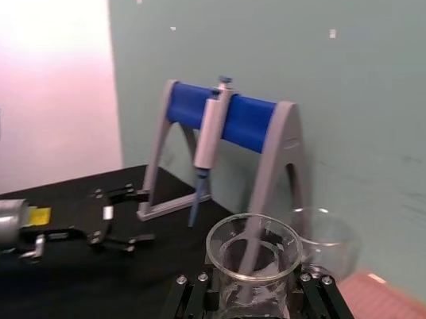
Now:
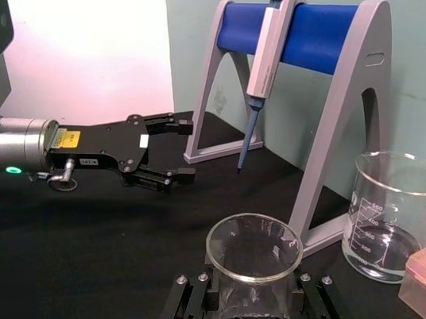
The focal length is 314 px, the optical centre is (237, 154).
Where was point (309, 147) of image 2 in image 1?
[250, 200]
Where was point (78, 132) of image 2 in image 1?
[48, 209]
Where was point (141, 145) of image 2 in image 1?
[106, 217]
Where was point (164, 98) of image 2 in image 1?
[112, 151]
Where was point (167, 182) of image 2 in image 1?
[130, 249]
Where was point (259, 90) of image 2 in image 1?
[205, 162]
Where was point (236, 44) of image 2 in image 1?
[183, 119]
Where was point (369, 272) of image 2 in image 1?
hidden
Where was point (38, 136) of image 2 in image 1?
[13, 217]
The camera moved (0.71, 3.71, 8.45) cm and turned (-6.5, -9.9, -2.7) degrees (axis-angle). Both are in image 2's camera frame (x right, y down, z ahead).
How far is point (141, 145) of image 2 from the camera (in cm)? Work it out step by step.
In image 1: (106, 217)
Lens distortion: small
With the camera's turn undone = (106, 217) rotated by (6.5, 9.9, 2.7) degrees = (166, 174)
Disparity in y = 174 − 145 = 29 px
Pixels from centre = 174 − 154 = 20 px
Depth = (focal length × move down − pixels from centre × move ahead) / disparity = (314 × 3.71 − 20 × 8.45) / 29 = (1164.94 − 169) / 29 = 995.94 / 29 = 34.3 cm
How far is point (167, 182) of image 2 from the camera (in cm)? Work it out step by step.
In image 1: (130, 249)
Lens distortion: small
With the camera's turn undone = (130, 249) rotated by (6.5, 9.9, 2.7) degrees = (186, 205)
Disparity in y = 205 − 182 = 23 px
Pixels from centre = 205 − 154 = 51 px
Depth = (focal length × move down − pixels from centre × move ahead) / disparity = (314 × 3.71 − 51 × 8.45) / 23 = (1164.94 − 430.95) / 23 = 733.99 / 23 = 31.9 cm
